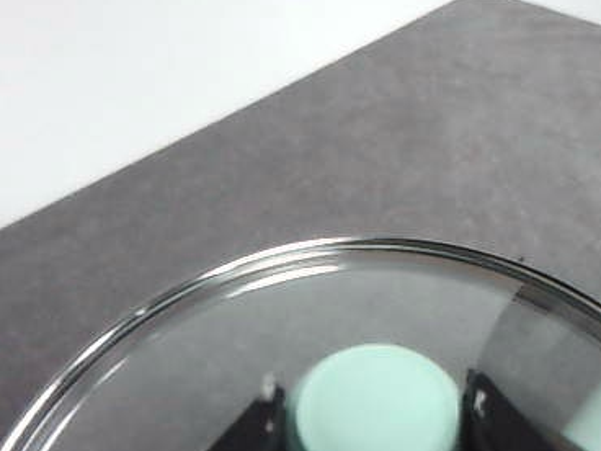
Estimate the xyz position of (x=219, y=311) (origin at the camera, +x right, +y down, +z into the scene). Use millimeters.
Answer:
(-21, 22, 195)

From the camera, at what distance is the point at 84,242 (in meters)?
0.518

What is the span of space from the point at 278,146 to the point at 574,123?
9.76 inches

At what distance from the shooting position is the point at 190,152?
0.598m

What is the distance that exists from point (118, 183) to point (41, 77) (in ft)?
0.312

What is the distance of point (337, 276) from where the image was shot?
0.657 feet

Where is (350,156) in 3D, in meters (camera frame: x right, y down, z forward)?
(0.039, -0.055, 0.583)

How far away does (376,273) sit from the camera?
0.200 m

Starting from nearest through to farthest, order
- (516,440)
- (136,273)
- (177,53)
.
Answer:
(516,440)
(136,273)
(177,53)

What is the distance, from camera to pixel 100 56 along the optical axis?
53.7 centimetres

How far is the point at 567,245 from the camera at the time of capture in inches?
19.24

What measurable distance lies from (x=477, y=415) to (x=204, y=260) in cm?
40.2

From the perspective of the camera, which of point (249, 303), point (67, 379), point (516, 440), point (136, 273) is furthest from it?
point (136, 273)

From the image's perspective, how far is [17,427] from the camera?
167 mm

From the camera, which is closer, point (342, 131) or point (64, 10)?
point (64, 10)

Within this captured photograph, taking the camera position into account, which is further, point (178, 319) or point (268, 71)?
point (268, 71)

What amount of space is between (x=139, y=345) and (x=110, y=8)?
0.394m

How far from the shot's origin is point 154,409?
0.181 meters

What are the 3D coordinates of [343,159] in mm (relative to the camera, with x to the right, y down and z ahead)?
(34, -52, 582)

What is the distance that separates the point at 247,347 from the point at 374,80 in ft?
1.699

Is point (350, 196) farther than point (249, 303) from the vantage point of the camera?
Yes

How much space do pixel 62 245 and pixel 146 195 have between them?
0.233ft

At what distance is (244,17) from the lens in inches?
24.17
